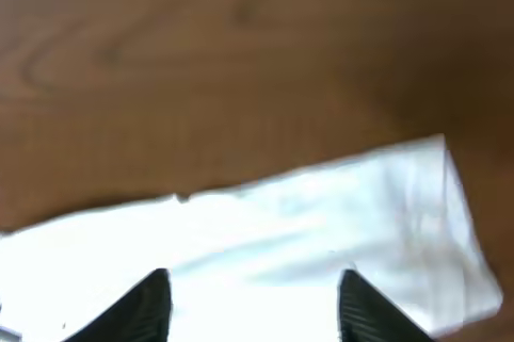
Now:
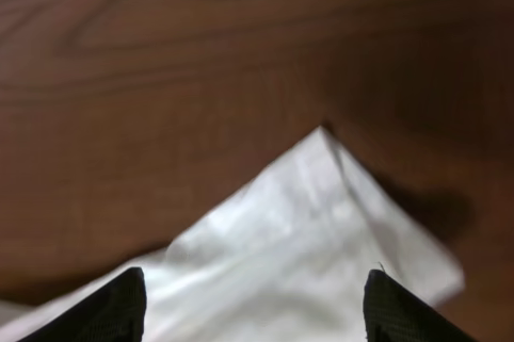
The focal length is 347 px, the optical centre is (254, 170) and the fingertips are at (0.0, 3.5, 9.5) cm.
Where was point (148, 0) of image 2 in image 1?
[185, 19]
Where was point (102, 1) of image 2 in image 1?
[143, 18]
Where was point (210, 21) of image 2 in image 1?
[240, 42]
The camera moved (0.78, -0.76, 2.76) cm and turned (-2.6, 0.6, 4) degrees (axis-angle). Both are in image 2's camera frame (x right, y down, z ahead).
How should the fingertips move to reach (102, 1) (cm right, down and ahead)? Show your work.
Same point in image 1: (143, 18)
Lens distortion: small
Without the rotation = (143, 18) rotated by (2.6, -0.6, -4) degrees = (125, 7)
Shift in x = 125 − 102 = 23 px
Pixels from centre = 125 − 254 = -129 px
Depth = (focal length × move right − pixels from centre × move ahead) / shift = (347 × 0.78 − (-129) × 2.76) / 23 = (270.66 − (-356.04)) / 23 = 626.7 / 23 = 27.2 cm
Right of the camera ≈ -12.1 cm
Down from the camera ≈ -13.4 cm
From the fingertips = (right, down, depth) − fingertips = (-12.1, -13.4, 27.2) − (0.0, 3.5, 9.5) = (-12.1, -16.9, 17.7) cm
Between the fingers? no
